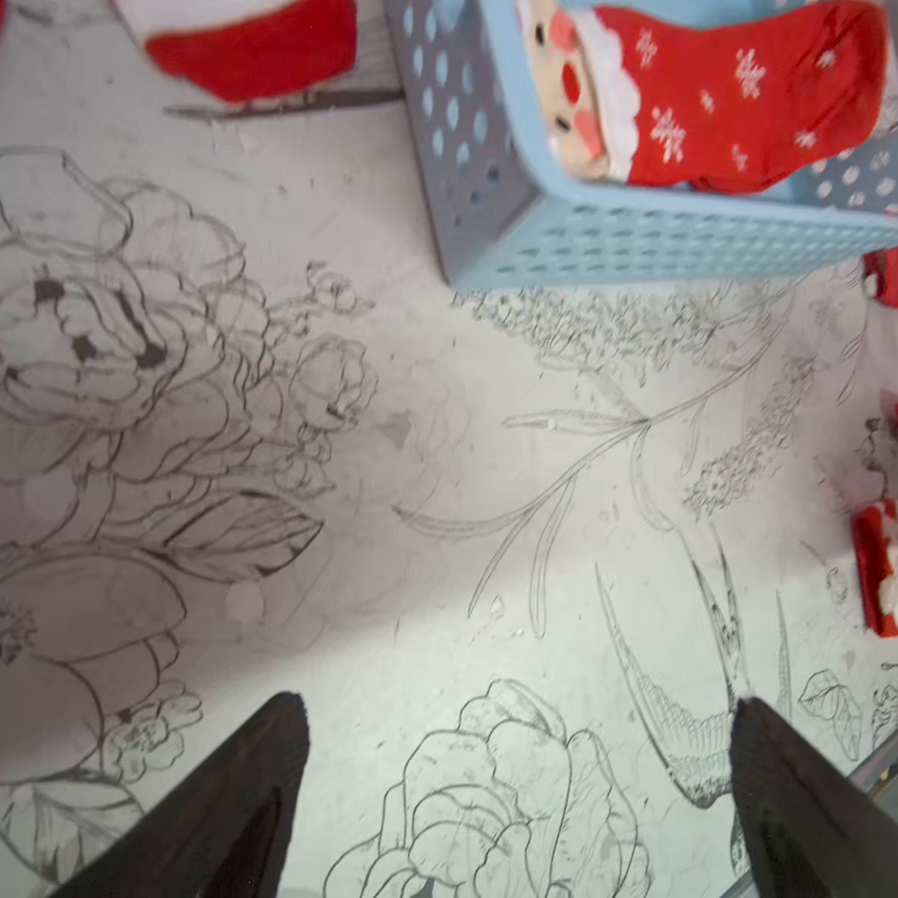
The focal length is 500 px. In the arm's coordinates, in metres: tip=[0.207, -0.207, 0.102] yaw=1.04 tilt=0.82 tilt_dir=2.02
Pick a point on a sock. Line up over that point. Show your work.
Sock: at (248, 48)
Spot straight below the gripper: (382, 643)
Error right in the picture ~ -0.057 m
Error up in the picture ~ 0.188 m
Picture right, in the arm's axes = (cos(yaw), sin(yaw)) = (cos(1.04), sin(1.04)) = (0.506, 0.862)
Picture up, in the arm's axes = (-sin(yaw), cos(yaw)) = (-0.862, 0.506)
Move = error right * picture right + error up * picture up = -0.057 * (0.506, 0.862) + 0.188 * (-0.862, 0.506) = (-0.191, 0.046) m
Goal = tip + move = (0.207, -0.207) + (-0.191, 0.046) = (0.016, -0.161) m
Length of the move = sqrt((-0.191)**2 + 0.046**2) = 0.196 m
Lined up before the move (within 0.02 m)? 0.196 >= 0.02, so no
